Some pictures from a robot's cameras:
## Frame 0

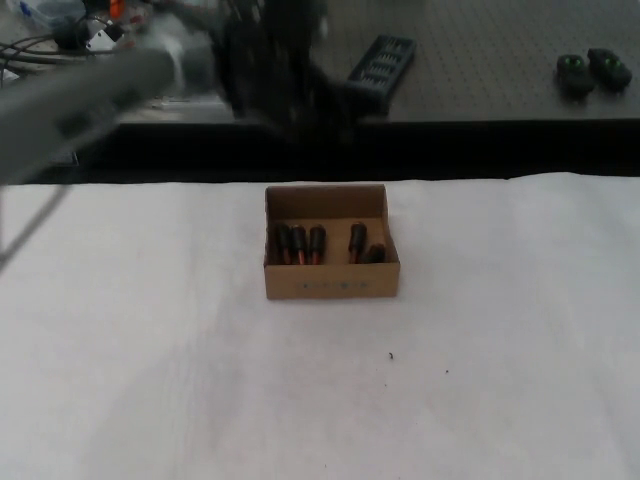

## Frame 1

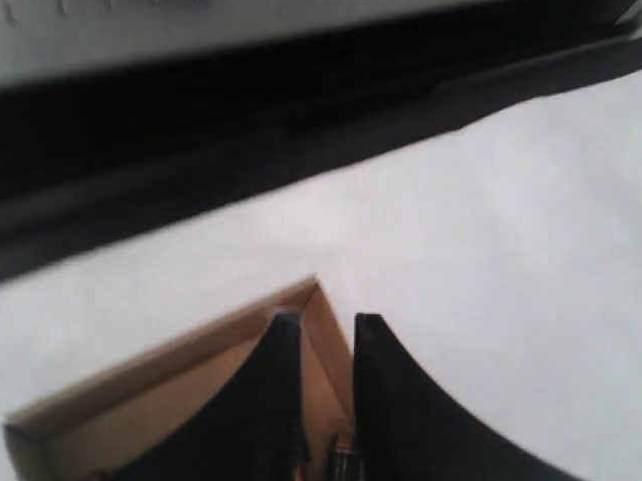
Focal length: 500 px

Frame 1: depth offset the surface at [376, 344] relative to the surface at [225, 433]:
2.8 cm
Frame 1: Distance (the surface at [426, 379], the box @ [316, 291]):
17.6 cm
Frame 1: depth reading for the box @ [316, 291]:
26.2 cm
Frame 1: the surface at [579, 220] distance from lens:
38.6 cm
